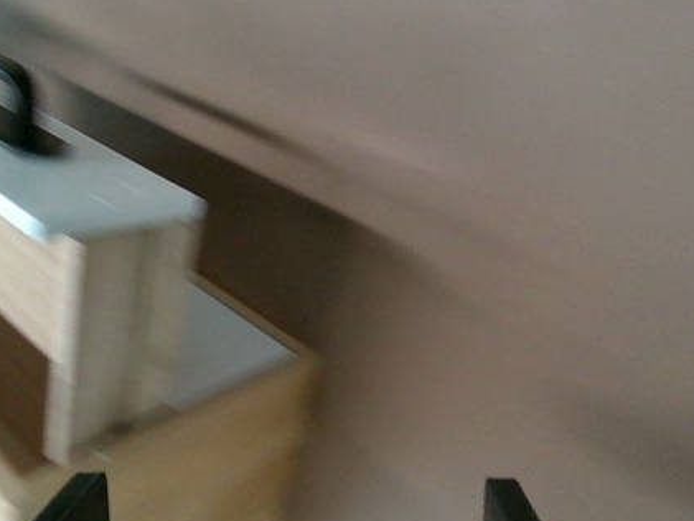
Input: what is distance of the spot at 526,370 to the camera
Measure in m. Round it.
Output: 0.34 m
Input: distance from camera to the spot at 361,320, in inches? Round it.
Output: 16 in
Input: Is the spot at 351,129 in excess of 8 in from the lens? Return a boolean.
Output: true
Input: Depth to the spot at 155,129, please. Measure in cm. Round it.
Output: 47 cm
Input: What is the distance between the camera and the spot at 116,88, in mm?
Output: 494 mm
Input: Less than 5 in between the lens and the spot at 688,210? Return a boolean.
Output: false
